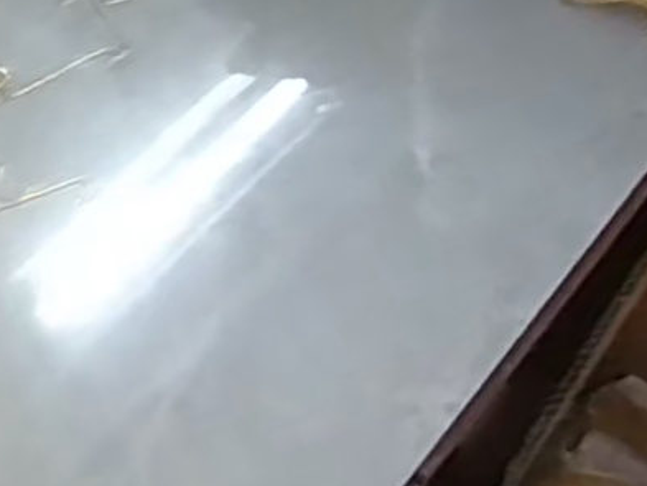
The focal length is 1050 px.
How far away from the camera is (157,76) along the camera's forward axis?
1.769 feet

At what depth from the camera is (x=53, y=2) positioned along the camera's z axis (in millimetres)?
574

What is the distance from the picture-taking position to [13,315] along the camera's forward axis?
46.4 centimetres

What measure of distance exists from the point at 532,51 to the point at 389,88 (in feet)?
0.30

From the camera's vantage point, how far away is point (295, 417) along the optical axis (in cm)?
46.3

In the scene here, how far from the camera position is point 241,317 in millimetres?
480

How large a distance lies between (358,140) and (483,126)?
0.208 feet

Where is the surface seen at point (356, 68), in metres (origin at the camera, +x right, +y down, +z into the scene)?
(0.016, -0.090, 0.543)

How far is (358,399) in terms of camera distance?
47.0 centimetres

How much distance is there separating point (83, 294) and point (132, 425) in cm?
6.6

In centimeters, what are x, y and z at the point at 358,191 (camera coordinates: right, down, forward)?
(1.6, -2.5, 52.1)

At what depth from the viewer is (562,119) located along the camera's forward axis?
55.2 centimetres

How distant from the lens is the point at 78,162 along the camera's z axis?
0.51 meters

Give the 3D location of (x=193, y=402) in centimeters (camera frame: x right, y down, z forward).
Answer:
(-5.7, 7.0, 45.8)

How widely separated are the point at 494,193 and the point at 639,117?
0.303ft

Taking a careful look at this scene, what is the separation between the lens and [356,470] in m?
0.45
